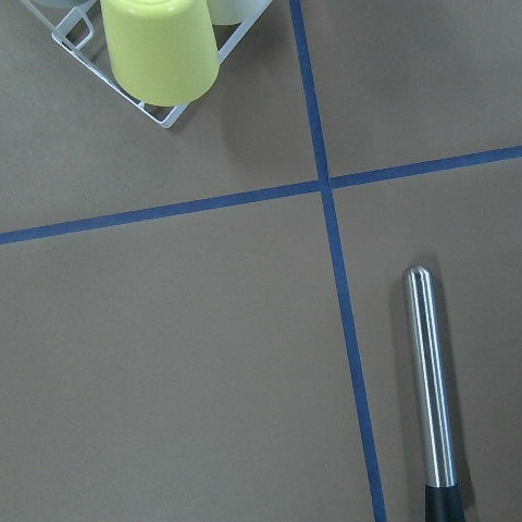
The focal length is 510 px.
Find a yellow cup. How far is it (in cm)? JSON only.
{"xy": [162, 44], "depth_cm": 30.6}
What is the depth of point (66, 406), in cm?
42.7
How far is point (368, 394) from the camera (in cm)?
41.9
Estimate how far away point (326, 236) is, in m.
0.43
